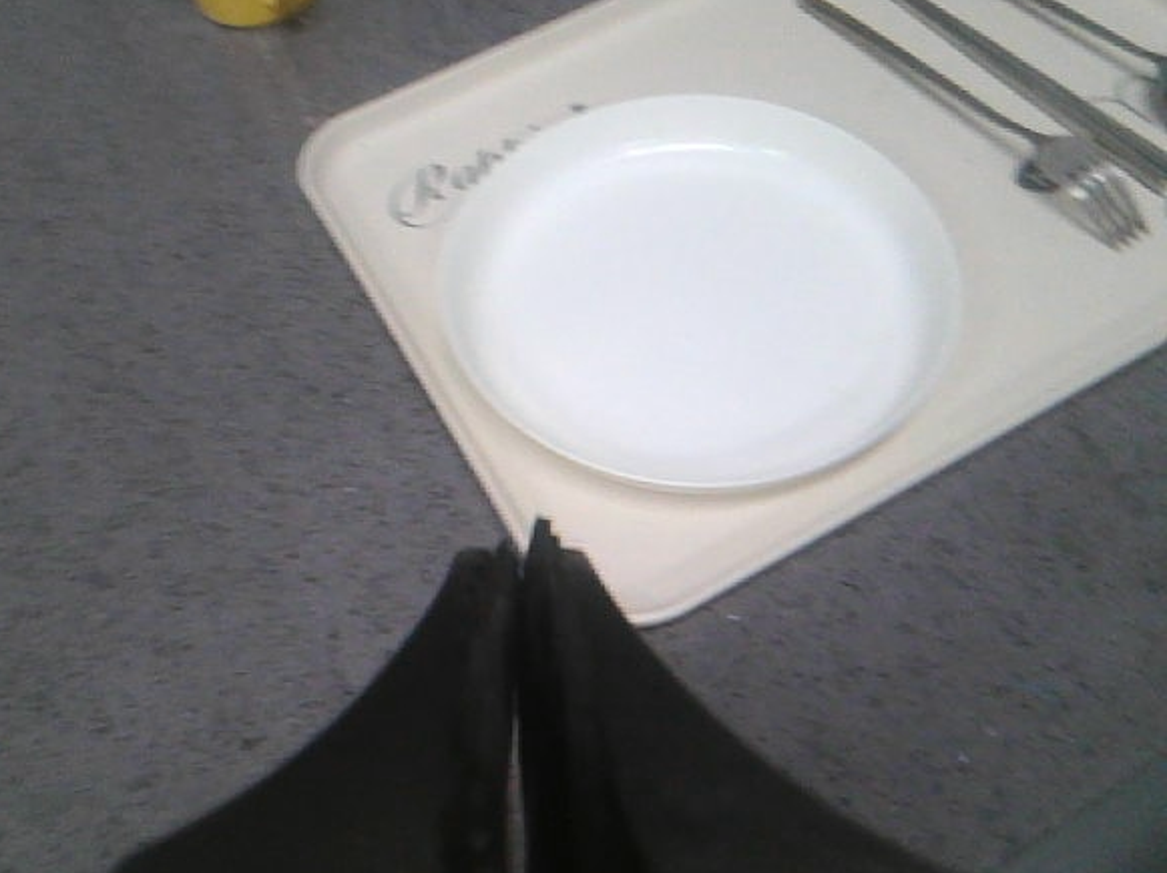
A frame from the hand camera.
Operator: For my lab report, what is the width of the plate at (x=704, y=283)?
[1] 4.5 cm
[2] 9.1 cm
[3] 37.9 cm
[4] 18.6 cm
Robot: [4] 18.6 cm
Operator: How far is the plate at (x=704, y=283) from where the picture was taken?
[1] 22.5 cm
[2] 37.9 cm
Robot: [2] 37.9 cm
